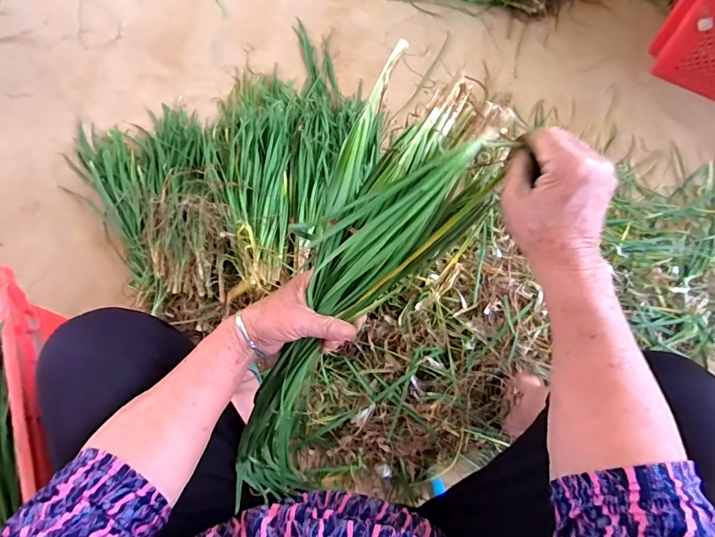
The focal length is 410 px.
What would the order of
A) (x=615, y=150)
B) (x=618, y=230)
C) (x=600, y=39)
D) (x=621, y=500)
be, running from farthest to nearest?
(x=600, y=39) → (x=615, y=150) → (x=618, y=230) → (x=621, y=500)

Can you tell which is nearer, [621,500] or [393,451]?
[621,500]

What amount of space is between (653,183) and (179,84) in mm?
1267

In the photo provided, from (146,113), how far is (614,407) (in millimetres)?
1250

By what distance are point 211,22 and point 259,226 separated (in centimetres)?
83.0

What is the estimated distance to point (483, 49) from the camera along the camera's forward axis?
113.4 centimetres

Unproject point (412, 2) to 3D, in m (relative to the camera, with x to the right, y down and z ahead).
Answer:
(0.166, -0.797, 1.222)

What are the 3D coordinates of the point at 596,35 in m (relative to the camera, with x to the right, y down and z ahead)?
(0.674, -0.659, 1.151)

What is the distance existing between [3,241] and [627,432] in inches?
51.47

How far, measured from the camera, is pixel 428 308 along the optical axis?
80.0cm

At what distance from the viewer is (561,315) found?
1.031ft

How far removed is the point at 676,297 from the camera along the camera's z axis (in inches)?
32.72

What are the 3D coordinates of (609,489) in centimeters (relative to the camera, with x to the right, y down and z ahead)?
(18.0, 15.7, 29.0)

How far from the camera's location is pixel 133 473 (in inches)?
13.34

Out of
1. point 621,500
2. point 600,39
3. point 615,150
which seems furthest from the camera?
point 600,39

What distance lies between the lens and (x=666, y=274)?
0.865 meters

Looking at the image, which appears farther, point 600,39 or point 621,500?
point 600,39

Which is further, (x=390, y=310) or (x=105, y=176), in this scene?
(x=105, y=176)

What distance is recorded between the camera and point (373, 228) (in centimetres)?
37.1

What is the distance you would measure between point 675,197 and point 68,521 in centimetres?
123.8

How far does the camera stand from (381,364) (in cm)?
80.7

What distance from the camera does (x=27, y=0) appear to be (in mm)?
1316

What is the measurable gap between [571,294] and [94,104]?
1.298 metres
